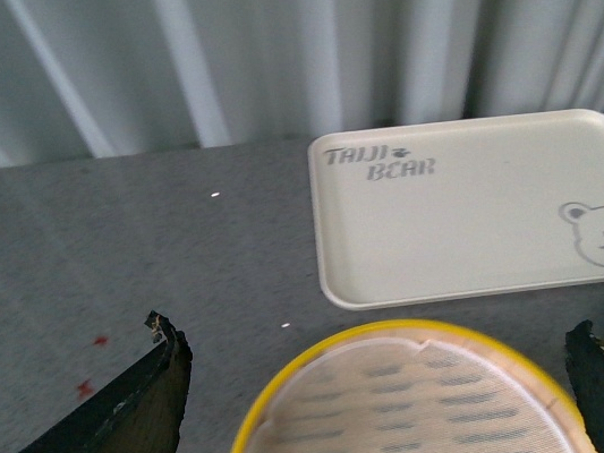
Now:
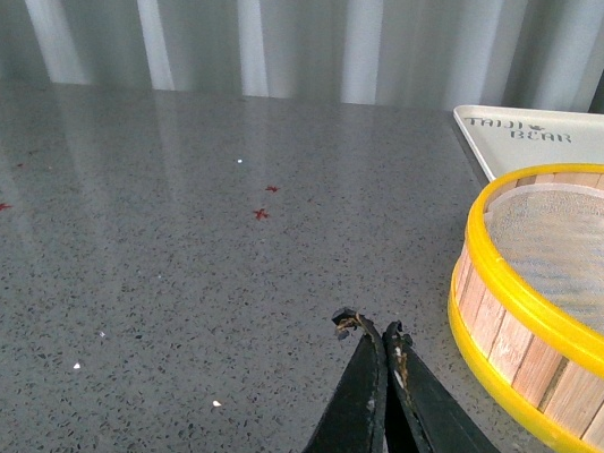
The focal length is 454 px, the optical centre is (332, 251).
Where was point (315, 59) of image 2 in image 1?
[154, 109]
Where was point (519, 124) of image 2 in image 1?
[383, 149]
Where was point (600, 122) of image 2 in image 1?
[470, 131]
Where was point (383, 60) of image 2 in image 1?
[225, 103]
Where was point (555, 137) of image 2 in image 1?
[418, 167]
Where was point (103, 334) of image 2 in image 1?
out of view
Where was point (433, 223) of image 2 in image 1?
[255, 364]
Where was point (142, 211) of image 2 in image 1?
out of view
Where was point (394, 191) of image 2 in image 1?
[224, 315]
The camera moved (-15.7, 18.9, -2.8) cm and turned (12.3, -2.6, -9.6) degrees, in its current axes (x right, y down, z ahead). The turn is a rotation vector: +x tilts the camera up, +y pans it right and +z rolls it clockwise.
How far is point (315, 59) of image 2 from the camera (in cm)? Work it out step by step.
In image 1: (154, 109)
Lens distortion: small
Corrected for the turn = (154, 109) rotated by (-12.3, 2.6, 9.6) degrees = (202, 188)
Shift in y = 188 - 59 = 129 px
Pixels from centre = 188 - 251 = -63 px
Depth = (focal length × move down - pixels from centre × move ahead) / shift = (454 × 18.9 - (-63) × (-2.8)) / 129 = (8580.6 - 176.4) / 129 = 8404.2 / 129 = 65.1 cm
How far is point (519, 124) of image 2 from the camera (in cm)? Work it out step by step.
In image 1: (383, 149)
Lens distortion: small
Corrected for the turn = (383, 149) rotated by (-12.3, 2.6, 9.6) degrees = (411, 259)
Shift in y = 259 - 124 = 135 px
Pixels from centre = 259 - 251 = 8 px
Depth = (focal length × move down - pixels from centre × move ahead) / shift = (454 × 18.9 - 8 × (-2.8)) / 135 = (8580.6 - (-22.4)) / 135 = 8603 / 135 = 63.7 cm
